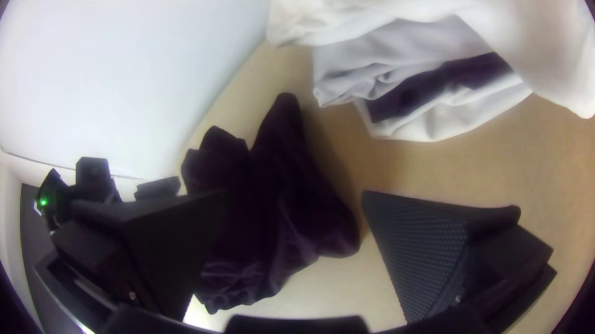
the spot at pixel x=268, y=39 camera range: 186 millimetres.
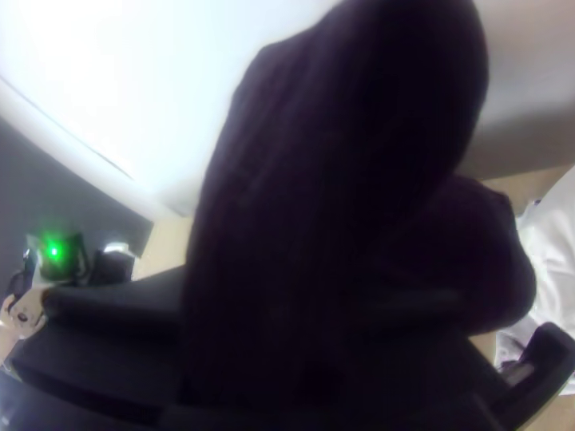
the spot at pixel x=49, y=109 camera range: 690 millimetres.
